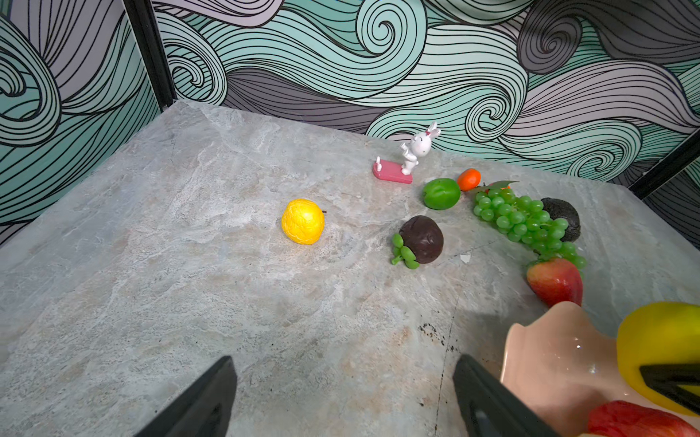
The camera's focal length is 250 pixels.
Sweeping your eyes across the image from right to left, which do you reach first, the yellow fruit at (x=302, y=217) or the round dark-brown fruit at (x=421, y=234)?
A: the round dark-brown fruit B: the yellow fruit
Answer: A: the round dark-brown fruit
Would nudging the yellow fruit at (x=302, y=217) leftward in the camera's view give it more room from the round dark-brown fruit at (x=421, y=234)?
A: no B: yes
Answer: B: yes
